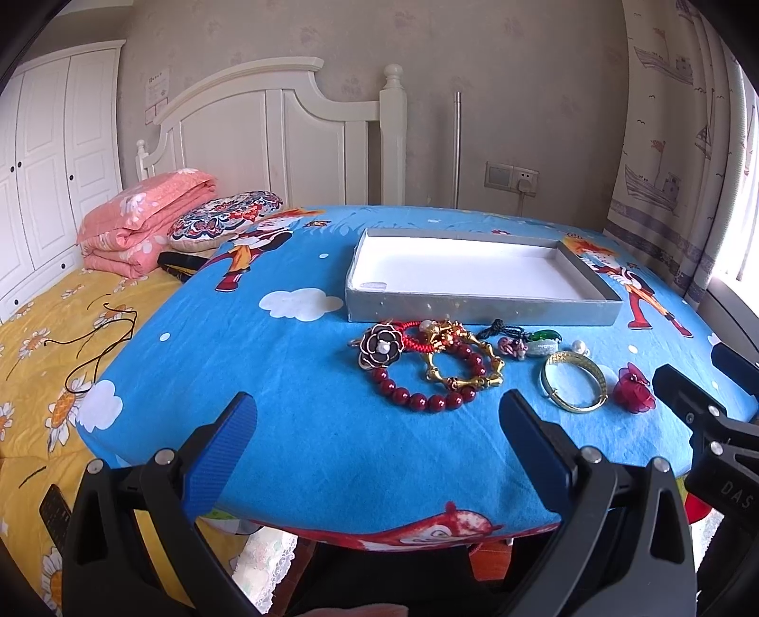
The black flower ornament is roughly 1.2 in across.
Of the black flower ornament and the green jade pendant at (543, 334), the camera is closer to the black flower ornament.
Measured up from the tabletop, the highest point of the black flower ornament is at 1.3 in.
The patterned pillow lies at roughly 25.4 in from the camera.
